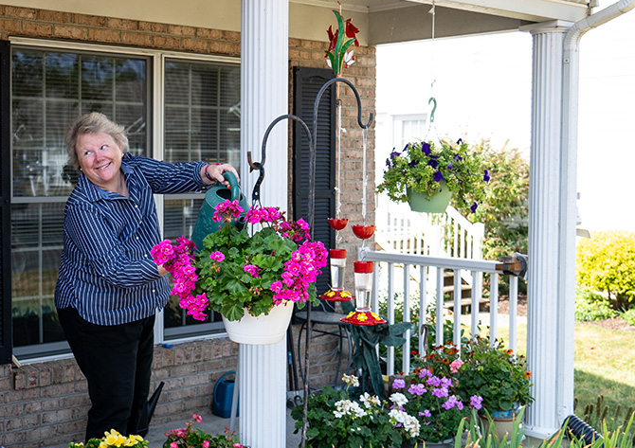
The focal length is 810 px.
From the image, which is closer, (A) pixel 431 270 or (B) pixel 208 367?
(B) pixel 208 367

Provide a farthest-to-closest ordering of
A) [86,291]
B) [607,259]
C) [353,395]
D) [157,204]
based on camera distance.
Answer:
1. [607,259]
2. [157,204]
3. [353,395]
4. [86,291]

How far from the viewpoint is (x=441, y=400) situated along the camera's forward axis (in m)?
4.04

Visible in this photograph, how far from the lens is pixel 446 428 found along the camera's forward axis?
3956 mm

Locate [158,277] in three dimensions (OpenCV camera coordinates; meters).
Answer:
(-0.60, 0.21, 3.03)

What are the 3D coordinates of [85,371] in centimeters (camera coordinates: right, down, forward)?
(-96, 61, 328)

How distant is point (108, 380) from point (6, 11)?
210 centimetres

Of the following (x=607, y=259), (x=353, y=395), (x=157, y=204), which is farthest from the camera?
(x=607, y=259)

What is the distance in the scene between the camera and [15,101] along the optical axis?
4.26 m

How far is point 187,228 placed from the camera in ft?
16.8

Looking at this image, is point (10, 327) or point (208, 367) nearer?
point (10, 327)

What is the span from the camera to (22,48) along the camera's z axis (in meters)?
4.26

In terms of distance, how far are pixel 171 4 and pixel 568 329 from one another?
9.75 feet

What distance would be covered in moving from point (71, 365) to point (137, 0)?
212cm

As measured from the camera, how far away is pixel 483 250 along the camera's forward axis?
37.4 ft

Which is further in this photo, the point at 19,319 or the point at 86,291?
the point at 19,319

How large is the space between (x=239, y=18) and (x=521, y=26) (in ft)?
5.65

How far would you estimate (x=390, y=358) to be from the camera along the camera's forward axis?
5.44m

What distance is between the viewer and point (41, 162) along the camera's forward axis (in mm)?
4392

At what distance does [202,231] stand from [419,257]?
2727 mm

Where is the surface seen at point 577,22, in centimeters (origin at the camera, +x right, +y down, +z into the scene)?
(141, -111, 460)

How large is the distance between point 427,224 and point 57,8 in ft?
23.7

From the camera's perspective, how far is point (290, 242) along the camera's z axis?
2748mm
